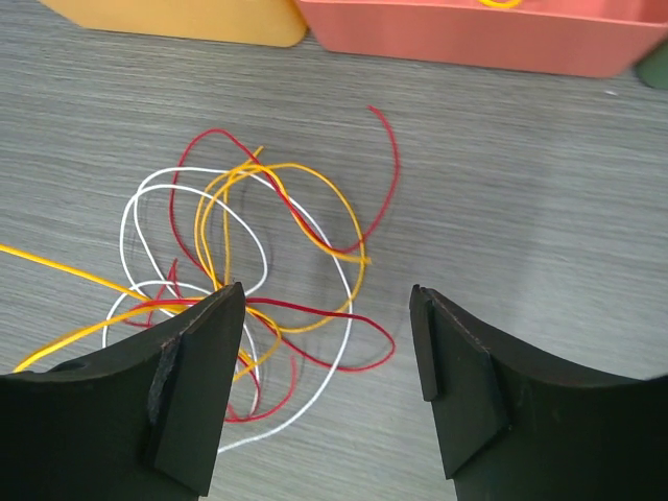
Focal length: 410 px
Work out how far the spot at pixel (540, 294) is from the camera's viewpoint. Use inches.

~9.2in

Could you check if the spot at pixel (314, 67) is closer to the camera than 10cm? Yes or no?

no

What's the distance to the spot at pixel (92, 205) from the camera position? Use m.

~0.296m

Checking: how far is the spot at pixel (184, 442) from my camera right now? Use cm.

~9.3cm

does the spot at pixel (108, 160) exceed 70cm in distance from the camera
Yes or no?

no

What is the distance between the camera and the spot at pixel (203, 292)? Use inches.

~11.0in

